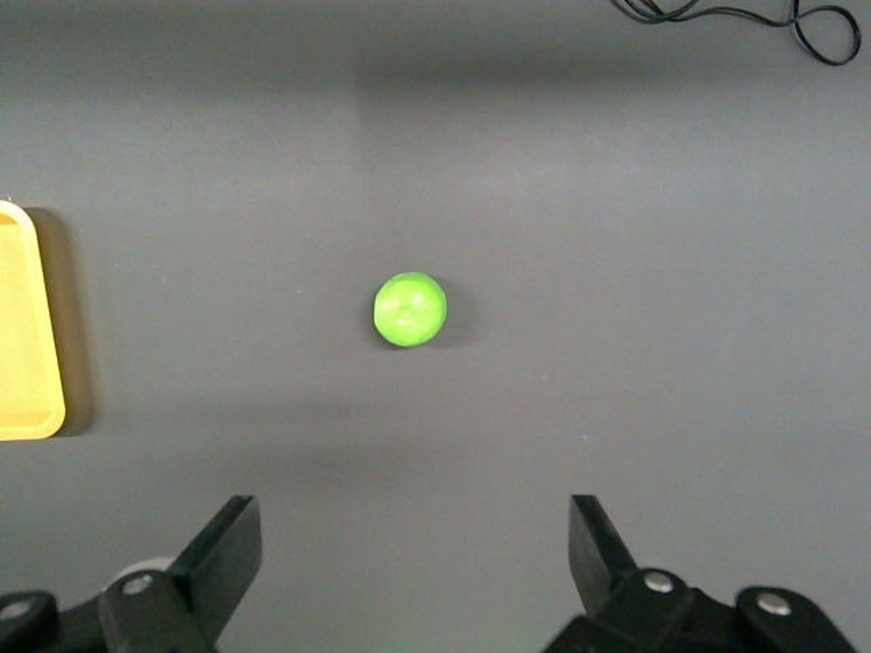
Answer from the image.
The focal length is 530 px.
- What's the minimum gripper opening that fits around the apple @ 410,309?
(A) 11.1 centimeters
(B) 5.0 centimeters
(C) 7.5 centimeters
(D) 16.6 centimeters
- C
